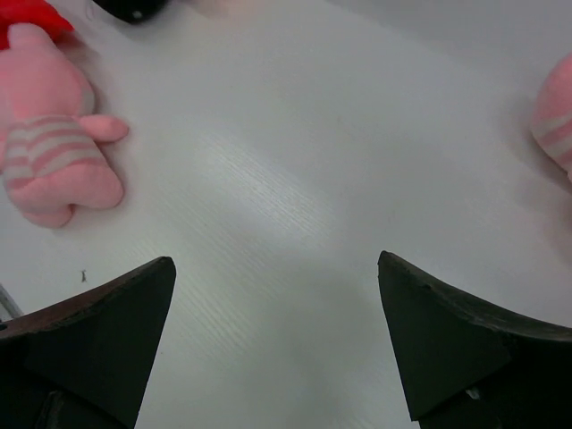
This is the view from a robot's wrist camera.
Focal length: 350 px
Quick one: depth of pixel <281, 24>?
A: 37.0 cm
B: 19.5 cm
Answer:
A
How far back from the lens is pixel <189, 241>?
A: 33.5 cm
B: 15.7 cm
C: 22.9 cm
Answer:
A
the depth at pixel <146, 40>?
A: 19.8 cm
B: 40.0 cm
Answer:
B
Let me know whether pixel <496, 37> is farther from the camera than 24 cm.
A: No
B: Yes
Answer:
B
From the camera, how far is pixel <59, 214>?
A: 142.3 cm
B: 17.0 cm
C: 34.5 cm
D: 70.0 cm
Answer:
C
